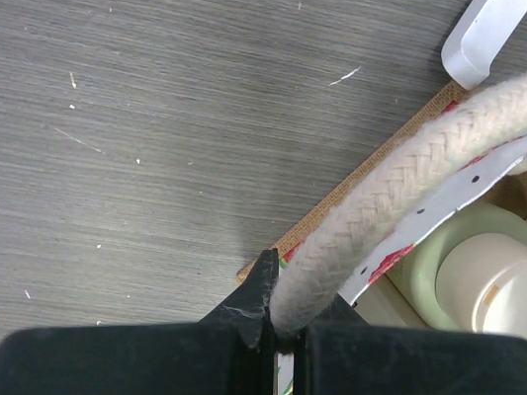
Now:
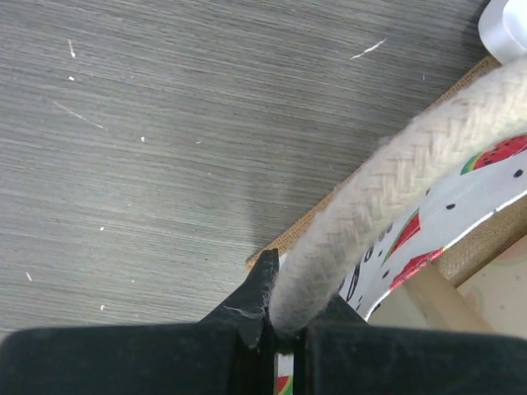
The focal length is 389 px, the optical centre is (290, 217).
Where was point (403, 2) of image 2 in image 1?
[375, 34]
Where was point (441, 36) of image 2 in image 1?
[410, 63]
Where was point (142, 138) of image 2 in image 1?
[138, 160]
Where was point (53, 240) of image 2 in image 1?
[52, 258]
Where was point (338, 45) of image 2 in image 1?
[317, 73]
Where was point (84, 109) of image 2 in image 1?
[83, 134]
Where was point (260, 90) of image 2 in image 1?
[247, 114]
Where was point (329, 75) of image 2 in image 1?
[310, 100]
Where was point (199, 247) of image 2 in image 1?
[191, 262]
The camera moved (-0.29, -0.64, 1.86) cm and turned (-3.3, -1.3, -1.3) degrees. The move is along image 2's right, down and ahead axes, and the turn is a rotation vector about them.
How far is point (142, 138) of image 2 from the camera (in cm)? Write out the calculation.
In image 1: (138, 160)
Lens distortion: small
With the camera's turn undone = (138, 160) rotated by (3.3, 1.3, 1.3) degrees = (148, 134)
Parallax in x = 148 - 142 = 6 px, too small to triangulate
Depth ≈ 25.7 cm
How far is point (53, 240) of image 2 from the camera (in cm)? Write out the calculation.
In image 1: (52, 258)
Lens distortion: small
With the camera's turn undone = (52, 258) rotated by (3.3, 1.3, 1.3) degrees = (64, 230)
Parallax in x = 64 - 53 = 11 px
Pixels from centre = 64 - 290 = -226 px
Depth = (focal length × move right - pixels from centre × move ahead) / parallax = (389 × (-0.29) - (-226) × 1.86) / 11 = (-112.81 - (-420.36)) / 11 = 307.55 / 11 = 28.0 cm
